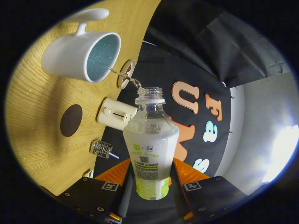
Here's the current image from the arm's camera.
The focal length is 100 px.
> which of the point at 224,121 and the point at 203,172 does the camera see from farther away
the point at 224,121
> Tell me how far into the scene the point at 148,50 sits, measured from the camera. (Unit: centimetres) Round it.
about 79cm
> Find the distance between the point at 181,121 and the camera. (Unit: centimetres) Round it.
about 74cm
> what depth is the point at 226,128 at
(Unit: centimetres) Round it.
about 91cm
